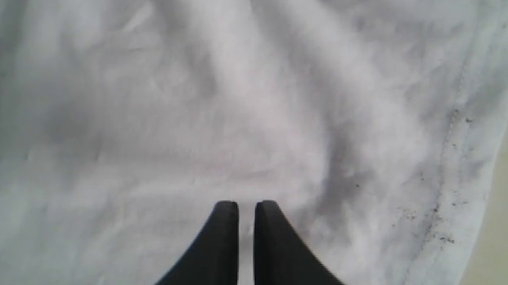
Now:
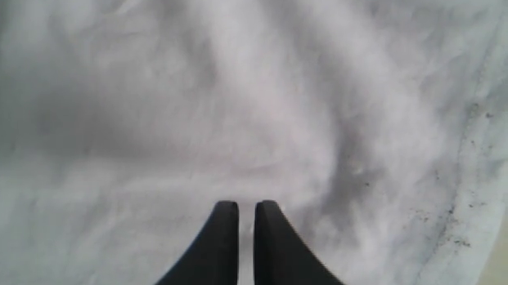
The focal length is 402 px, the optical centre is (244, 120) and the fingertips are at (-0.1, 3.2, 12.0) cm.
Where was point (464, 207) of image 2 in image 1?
[447, 206]
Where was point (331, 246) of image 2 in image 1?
[325, 244]
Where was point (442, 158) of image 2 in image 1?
[427, 160]
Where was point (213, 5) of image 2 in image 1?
[213, 22]
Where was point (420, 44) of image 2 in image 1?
[403, 56]
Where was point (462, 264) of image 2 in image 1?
[448, 260]
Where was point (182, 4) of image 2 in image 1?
[183, 22]
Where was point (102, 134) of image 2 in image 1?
[109, 143]
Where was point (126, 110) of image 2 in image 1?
[132, 120]
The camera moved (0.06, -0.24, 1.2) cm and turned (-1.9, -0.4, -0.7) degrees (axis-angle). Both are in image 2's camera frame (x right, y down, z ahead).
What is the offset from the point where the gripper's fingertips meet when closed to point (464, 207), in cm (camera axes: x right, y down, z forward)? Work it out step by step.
Same point in image 1: (447, 206)
Lens distortion: small, but the parallax is too slight for a reliable depth
Estimated depth ≈ 15.2 cm
Right of the camera = (x − centre x) × depth / focal length = (464 − 244) × 15.2 / 402 = 8.3 cm
Down from the camera = (y − centre y) × depth / focal length = (207 − 120) × 15.2 / 402 = 3.3 cm
From the fingertips = (right, down, depth) − fingertips = (8.3, 3.3, 15.2) − (-0.1, 3.2, 12.0) = (8.4, 0.1, 3.2) cm
If I closed now, would that point be between the fingertips? no
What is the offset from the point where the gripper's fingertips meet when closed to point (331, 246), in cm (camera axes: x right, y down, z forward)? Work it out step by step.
Same point in image 1: (325, 244)
Lens distortion: small
Corrected for the turn = (325, 244) rotated by (1.9, 0.4, 0.7) degrees = (326, 231)
Disparity in y = 231 − 246 = -15 px
Pixels from centre = 231 − 120 = 111 px
Depth = (focal length × move down − pixels from centre × move ahead) / disparity = (402 × (-0.24) − 111 × 1.2) / (-15) = (-96.48 − 133.2) / (-15) = -229.68 / (-15) = 15.3 cm
Right of the camera = (x − centre x) × depth / focal length = (331 − 244) × 15.3 / 402 = 3.3 cm
Down from the camera = (y − centre y) × depth / focal length = (246 − 120) × 15.3 / 402 = 4.8 cm
From the fingertips = (right, down, depth) − fingertips = (3.3, 4.8, 15.3) − (-0.1, 3.2, 12.0) = (3.4, 1.6, 3.3) cm
If I closed now, would that point be between the fingertips? no
